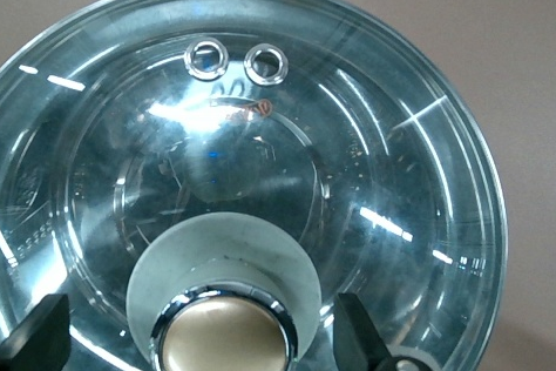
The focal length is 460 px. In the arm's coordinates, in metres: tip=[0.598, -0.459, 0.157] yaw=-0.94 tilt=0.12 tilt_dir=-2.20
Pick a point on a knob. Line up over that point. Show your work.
Knob: pixel (219, 350)
Spot straight below the gripper: (202, 303)
Error right in the picture: about 0.006 m
Error up in the picture: about 0.003 m
Picture right, in the arm's axes = (cos(yaw), sin(yaw)) = (cos(-0.94), sin(-0.94)) = (0.590, -0.808)
Picture up, in the arm's axes = (-sin(yaw), cos(yaw)) = (0.808, 0.590)
Move = error right * picture right + error up * picture up = 0.006 * (0.590, -0.808) + 0.003 * (0.808, 0.590) = (0.006, -0.003) m
Target = tip + move = (0.598, -0.459) + (0.006, -0.003) = (0.604, -0.462) m
Distance to move = sqrt(0.006^2 + (-0.003)^2) = 0.007 m
Lined up before moving (within 0.02 m)? 0.007 < 0.02, so yes
